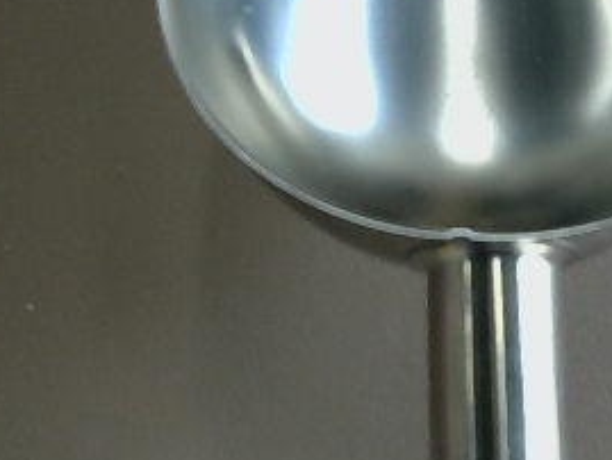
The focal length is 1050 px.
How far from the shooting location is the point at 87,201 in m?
0.23

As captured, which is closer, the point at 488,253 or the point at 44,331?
the point at 488,253

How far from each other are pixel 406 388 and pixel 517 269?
12.3cm

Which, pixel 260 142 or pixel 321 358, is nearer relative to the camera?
pixel 260 142

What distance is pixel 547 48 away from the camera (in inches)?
5.25

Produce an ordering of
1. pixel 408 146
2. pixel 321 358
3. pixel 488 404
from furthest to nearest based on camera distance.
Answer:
pixel 321 358, pixel 408 146, pixel 488 404

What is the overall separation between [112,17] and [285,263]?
0.216 feet

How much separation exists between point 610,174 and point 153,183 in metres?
0.13

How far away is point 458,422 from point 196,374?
131mm

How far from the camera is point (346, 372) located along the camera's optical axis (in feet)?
0.76

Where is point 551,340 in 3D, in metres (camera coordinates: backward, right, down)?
(-0.114, 0.027, 0.012)

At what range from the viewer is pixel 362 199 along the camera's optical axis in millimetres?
128

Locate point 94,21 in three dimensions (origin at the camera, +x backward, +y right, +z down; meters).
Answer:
(-0.234, -0.046, -0.046)

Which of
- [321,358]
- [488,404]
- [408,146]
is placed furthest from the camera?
[321,358]

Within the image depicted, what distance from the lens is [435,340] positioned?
113mm

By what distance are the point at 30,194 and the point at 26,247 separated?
11 mm

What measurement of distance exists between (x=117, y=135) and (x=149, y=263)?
0.094ft

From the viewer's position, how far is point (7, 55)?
235 millimetres

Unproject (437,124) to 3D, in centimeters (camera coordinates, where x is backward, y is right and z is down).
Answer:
(-13.2, 1.7, -1.3)

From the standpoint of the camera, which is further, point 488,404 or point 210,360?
point 210,360

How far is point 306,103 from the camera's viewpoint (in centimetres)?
13.5

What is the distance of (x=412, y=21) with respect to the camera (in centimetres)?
13.6

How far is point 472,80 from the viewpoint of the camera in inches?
5.25
